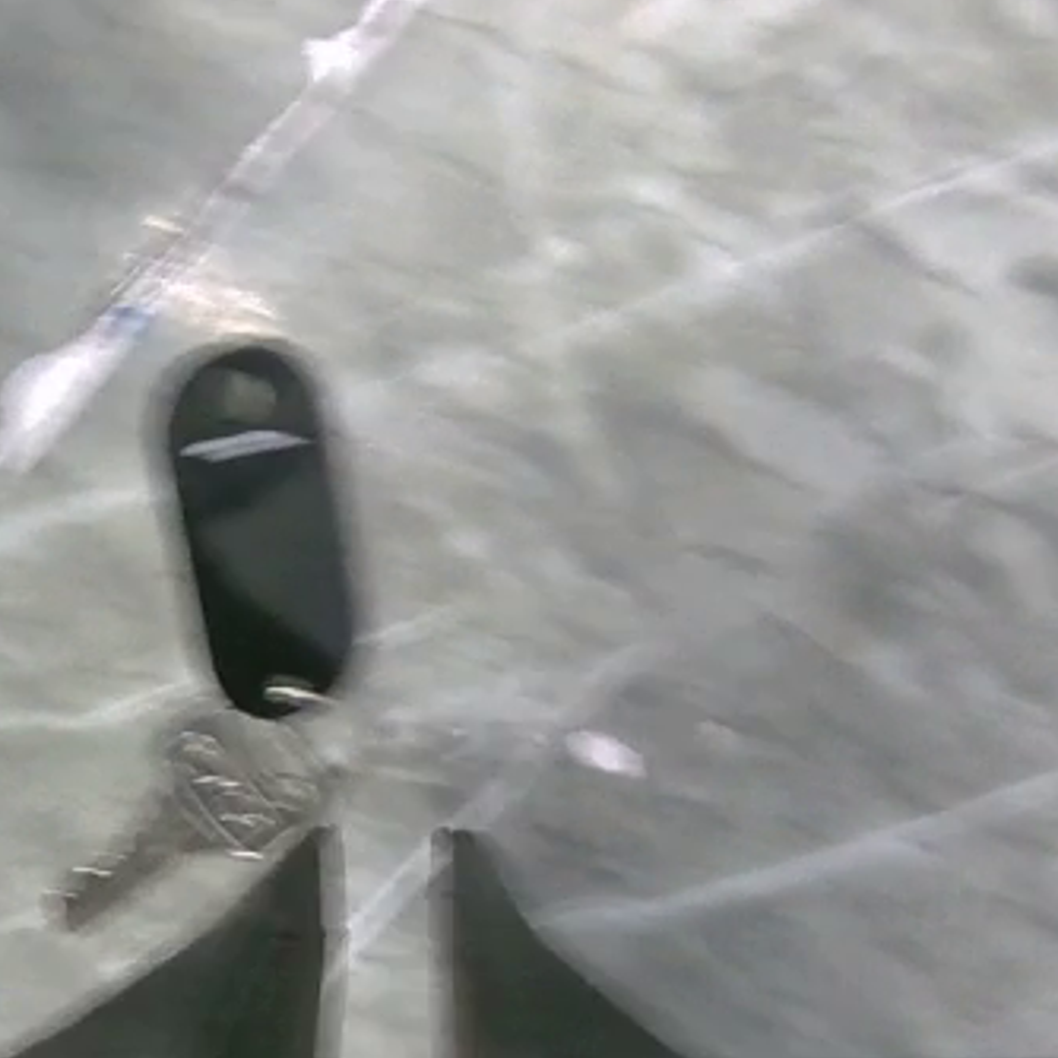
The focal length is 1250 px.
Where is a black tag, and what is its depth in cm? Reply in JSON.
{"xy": [245, 441], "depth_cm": 16.1}
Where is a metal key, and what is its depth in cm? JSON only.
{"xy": [245, 780], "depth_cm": 18.1}
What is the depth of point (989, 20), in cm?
13.2
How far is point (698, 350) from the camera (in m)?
0.149
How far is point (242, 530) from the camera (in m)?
0.166
